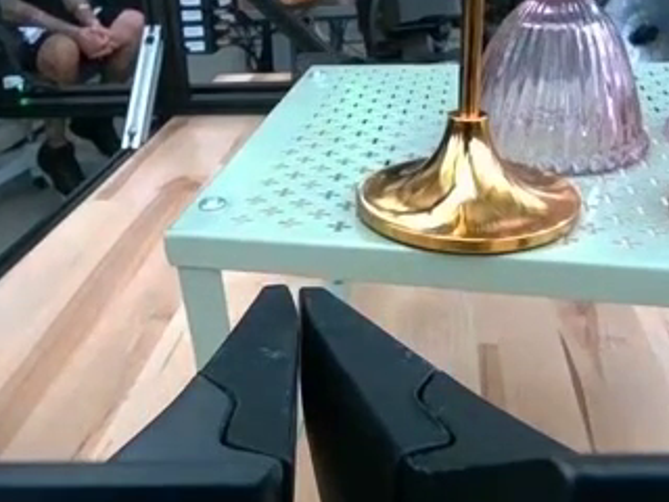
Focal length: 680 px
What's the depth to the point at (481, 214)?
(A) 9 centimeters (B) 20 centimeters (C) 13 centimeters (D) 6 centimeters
B
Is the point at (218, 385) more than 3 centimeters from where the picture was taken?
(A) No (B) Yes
B
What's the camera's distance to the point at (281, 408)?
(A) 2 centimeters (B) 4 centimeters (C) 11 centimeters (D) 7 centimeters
D
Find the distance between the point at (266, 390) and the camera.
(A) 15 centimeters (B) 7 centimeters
B
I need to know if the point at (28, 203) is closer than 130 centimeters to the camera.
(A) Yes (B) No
B
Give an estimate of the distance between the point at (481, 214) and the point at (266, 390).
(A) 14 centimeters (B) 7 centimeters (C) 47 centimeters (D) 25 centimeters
A
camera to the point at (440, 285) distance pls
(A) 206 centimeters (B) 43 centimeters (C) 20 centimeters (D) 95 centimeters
C
